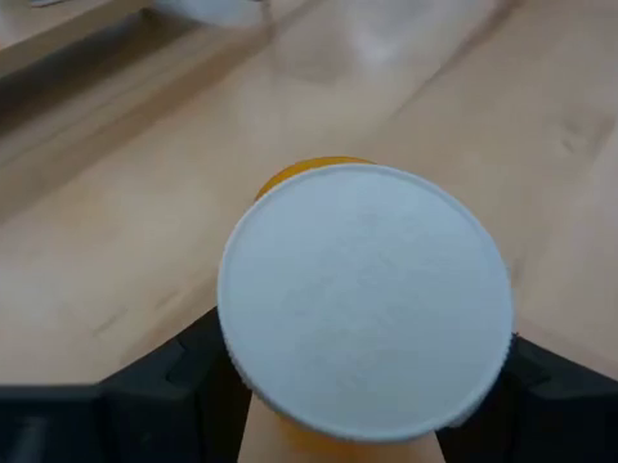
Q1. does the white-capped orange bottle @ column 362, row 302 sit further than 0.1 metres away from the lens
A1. No

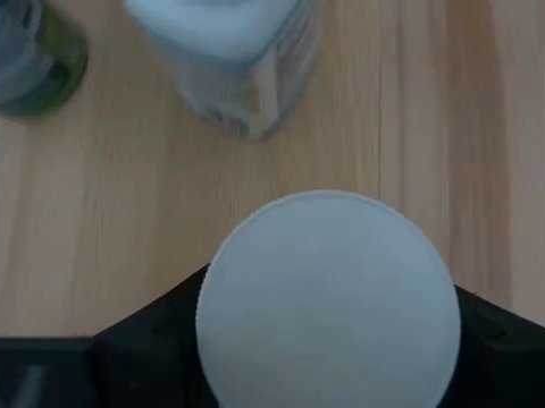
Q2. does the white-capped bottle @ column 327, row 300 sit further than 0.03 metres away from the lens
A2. Yes

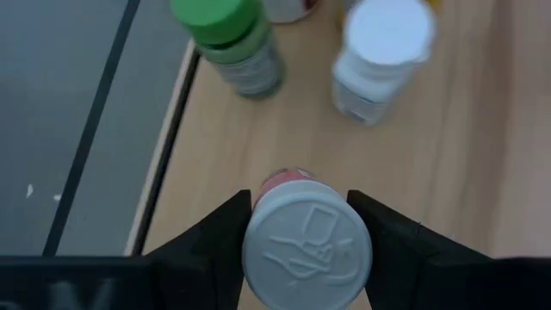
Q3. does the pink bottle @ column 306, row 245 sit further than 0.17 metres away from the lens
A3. No

